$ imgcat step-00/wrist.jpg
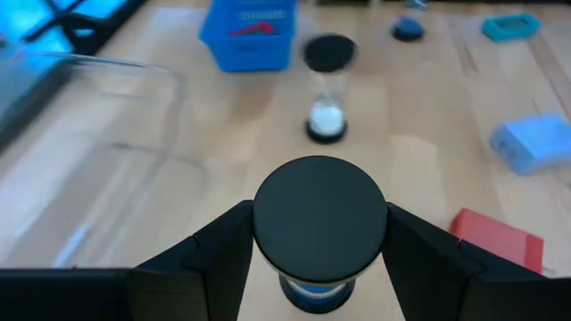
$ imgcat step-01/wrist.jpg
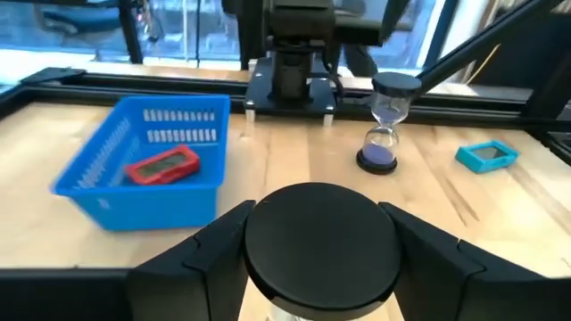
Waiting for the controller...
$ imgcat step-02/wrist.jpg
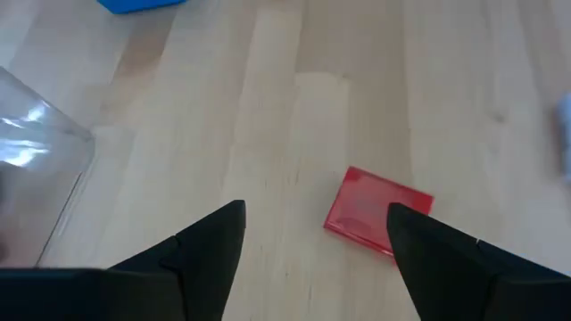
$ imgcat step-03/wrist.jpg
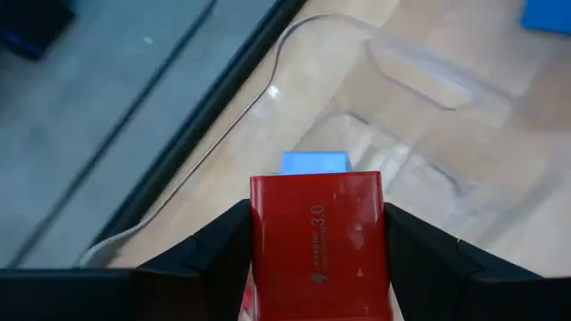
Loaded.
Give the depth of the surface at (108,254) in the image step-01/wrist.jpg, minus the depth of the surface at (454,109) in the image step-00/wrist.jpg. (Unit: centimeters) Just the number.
-10.9

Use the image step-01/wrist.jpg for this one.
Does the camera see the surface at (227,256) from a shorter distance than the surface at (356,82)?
Yes.

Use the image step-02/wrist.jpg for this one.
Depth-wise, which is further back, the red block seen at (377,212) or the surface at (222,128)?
surface at (222,128)

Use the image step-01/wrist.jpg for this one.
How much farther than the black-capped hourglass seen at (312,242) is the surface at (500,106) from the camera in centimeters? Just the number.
37.2

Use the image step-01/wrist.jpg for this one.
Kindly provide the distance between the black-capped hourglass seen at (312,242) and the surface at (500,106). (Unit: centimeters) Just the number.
51.0

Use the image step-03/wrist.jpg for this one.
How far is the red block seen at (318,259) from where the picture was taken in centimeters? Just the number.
9.1

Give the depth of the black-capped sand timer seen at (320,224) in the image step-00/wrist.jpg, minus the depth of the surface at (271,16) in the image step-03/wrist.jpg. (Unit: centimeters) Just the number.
-23.8

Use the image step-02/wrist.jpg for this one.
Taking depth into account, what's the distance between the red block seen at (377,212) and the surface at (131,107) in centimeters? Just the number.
24.1

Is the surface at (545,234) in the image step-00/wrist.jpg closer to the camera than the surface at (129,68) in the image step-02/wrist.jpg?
Yes.

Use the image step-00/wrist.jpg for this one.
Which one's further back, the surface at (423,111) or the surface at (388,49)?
surface at (388,49)

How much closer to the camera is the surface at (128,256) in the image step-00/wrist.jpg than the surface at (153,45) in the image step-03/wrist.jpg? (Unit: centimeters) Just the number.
152.0

